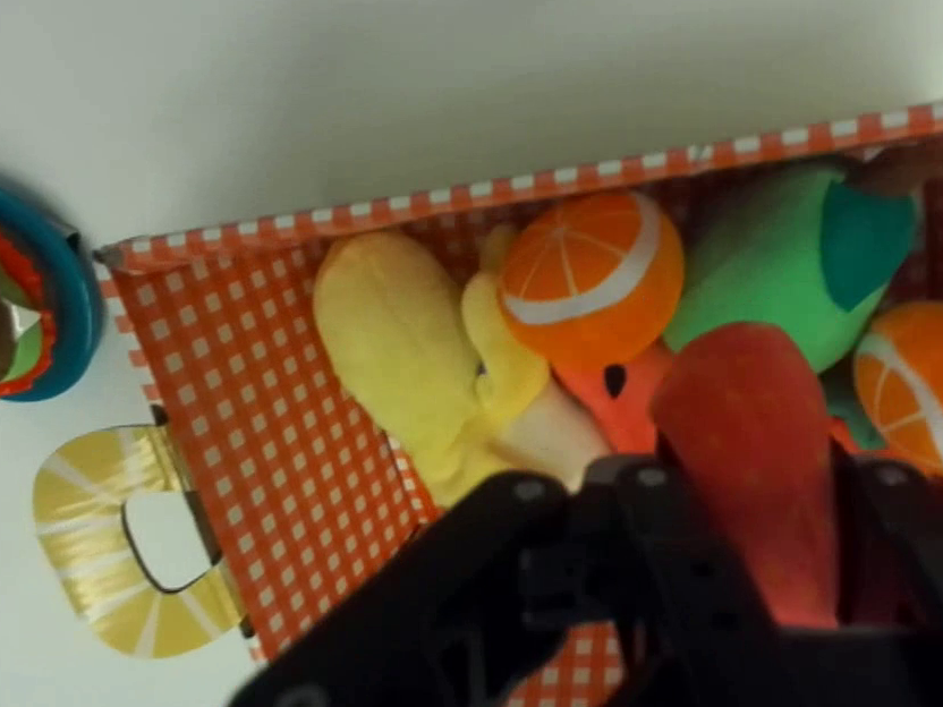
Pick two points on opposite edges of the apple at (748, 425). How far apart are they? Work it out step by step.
Physical size ≈ 4.9 cm
Endpoints: (695, 342), (840, 568)
Apparent size = √((840 - 695)² + (568 - 342)²) = 269 px
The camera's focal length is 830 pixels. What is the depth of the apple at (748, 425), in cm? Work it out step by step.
Distance from the camera = focal length · physical size / apparent size = 830 · 4.9 / 269 = 15.1 cm
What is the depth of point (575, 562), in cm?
11.9
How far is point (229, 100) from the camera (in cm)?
30.6
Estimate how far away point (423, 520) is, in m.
0.35
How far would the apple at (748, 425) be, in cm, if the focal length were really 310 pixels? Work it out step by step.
Distance from the camera = focal length · physical size / apparent size = 310 · 4.9 / 269 = 5.6 cm
